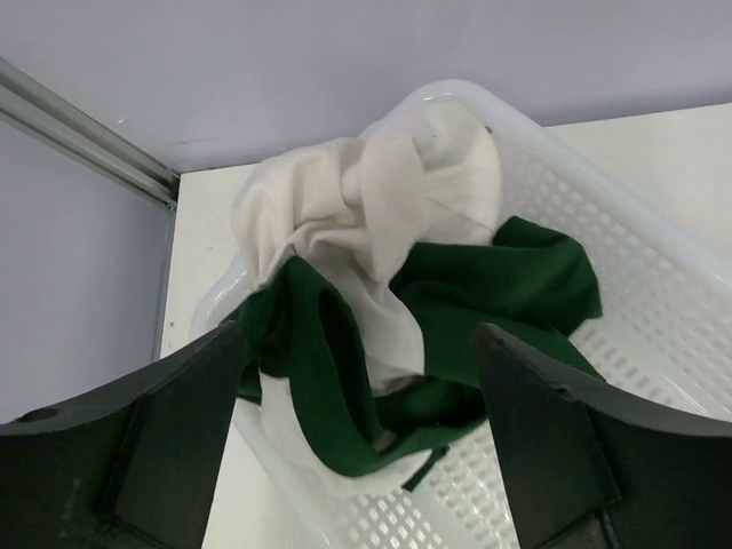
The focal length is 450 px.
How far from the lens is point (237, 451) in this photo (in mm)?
377

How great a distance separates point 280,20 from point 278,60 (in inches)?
1.39

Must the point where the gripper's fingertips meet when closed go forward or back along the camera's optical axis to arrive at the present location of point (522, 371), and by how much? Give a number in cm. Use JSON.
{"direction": "back", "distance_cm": 4.0}

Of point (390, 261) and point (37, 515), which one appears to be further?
point (390, 261)

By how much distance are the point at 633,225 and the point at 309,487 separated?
238 millimetres

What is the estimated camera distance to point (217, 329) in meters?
0.134

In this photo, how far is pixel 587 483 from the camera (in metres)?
0.078

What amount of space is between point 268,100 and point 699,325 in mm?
329

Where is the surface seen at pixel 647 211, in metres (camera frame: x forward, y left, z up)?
(0.240, -0.152, 0.037)

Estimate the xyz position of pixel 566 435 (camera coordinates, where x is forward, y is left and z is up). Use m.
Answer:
(0.085, -0.038, -0.030)

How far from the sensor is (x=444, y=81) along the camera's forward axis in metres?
0.292

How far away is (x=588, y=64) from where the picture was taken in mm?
302

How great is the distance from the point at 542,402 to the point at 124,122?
1.339 feet

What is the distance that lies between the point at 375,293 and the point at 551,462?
14.8 cm

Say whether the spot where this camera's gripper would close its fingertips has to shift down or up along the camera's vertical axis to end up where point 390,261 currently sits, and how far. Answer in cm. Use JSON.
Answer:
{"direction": "up", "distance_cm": 2.9}

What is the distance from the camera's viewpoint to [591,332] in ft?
1.059

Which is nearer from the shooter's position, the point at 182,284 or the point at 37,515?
the point at 37,515

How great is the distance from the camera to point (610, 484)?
0.232ft

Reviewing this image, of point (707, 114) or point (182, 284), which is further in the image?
point (182, 284)

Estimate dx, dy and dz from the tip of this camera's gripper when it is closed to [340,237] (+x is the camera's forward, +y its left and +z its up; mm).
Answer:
(84, 12, 41)

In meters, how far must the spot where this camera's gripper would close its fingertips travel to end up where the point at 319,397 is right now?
0.059

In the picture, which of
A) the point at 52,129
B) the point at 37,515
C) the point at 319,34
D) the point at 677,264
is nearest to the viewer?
the point at 37,515

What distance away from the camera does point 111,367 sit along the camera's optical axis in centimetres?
42.1

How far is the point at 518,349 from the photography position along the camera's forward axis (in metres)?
0.117

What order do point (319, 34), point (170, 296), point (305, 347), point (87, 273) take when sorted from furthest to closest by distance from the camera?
point (170, 296) → point (87, 273) → point (319, 34) → point (305, 347)

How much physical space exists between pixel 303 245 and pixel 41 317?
266 mm

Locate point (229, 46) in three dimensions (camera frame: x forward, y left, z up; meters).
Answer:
(0.289, 0.091, 0.152)
